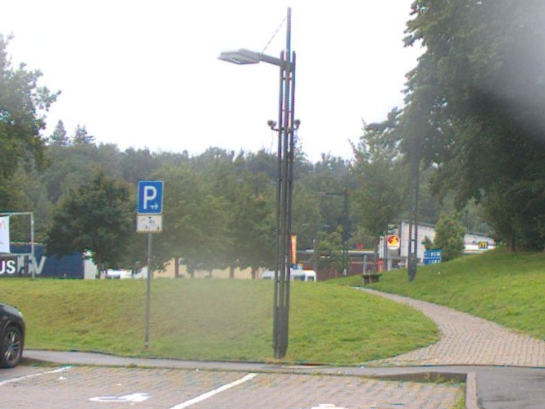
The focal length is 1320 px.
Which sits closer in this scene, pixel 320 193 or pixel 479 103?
pixel 479 103

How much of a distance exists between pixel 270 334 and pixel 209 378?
5.64 m

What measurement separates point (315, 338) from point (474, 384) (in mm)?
8394

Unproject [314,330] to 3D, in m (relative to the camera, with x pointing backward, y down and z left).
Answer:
(-25.77, 2.34, -0.81)

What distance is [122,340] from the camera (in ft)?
91.8

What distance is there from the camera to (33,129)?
5530 centimetres

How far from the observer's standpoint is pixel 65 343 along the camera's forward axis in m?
28.2

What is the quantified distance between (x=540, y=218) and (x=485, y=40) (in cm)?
772

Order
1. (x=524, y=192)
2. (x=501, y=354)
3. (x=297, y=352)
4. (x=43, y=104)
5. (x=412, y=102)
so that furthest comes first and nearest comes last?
(x=43, y=104), (x=524, y=192), (x=412, y=102), (x=297, y=352), (x=501, y=354)

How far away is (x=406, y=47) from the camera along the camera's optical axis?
4621 centimetres

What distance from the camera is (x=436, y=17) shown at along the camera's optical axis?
142 feet

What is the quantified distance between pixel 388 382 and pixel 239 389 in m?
2.16

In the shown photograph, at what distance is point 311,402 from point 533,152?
33576 millimetres

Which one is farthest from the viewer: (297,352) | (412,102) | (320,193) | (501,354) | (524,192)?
(320,193)

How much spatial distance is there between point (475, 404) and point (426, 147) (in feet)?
106

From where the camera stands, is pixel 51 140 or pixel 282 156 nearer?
pixel 282 156

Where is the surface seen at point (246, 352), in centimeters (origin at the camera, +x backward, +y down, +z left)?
(-2444, 259, 48)

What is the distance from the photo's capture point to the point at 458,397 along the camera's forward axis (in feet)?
54.6

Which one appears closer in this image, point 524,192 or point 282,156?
point 282,156

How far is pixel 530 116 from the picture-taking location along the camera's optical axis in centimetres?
4440

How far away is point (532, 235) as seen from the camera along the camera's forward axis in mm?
49797

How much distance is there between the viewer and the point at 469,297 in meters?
36.3

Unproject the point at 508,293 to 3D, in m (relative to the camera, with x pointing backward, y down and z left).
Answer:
(-33.99, 2.21, -6.12)
